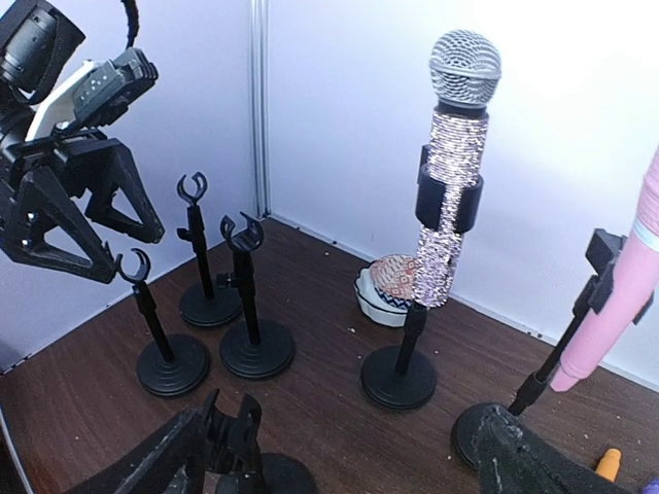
Going left to right through the image, is the glitter-covered microphone at <450, 195> the first of the pink microphone at <618, 298> and the glitter-covered microphone at <450, 195> you would count? -> yes
If the pink microphone at <618, 298> stays put and the glitter-covered microphone at <450, 195> is nudged sideways toward it, is the glitter-covered microphone at <450, 195> nudged right or left? -> right
